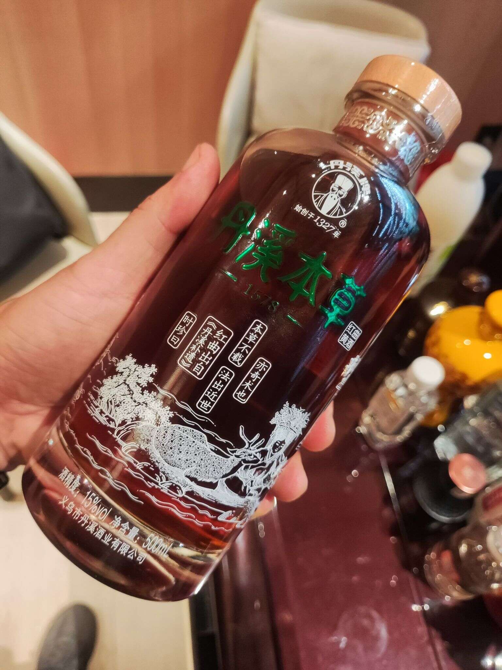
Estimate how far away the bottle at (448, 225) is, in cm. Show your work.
Endpoints: (482, 146), (409, 296)
Physical span ≈ 20.8 cm
Span in the image = sqrt((482 - 409)^2 + (296 - 146)^2) = 167 px
Focal length ≈ 480 px
Distance from the camera = focal length * physical span / span in the image = 480 * 20.8 / 167 = 59.8 cm
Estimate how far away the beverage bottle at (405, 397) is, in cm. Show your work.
Endpoints: (440, 362), (366, 442)
Physical span ≈ 11.2 cm
Span in the image = sqrt((440 - 366)^2 + (442 - 362)^2) = 109 px
Distance from the camera = focal length * physical span / span in the image = 480 * 11.2 / 109 = 49.3 cm
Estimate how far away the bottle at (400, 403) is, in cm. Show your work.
Endpoints: (439, 362), (365, 441)
Physical span ≈ 11.2 cm
Span in the image = sqrt((439 - 365)^2 + (441 - 362)^2) = 108 px
Distance from the camera = focal length * physical span / span in the image = 480 * 11.2 / 108 = 49.8 cm
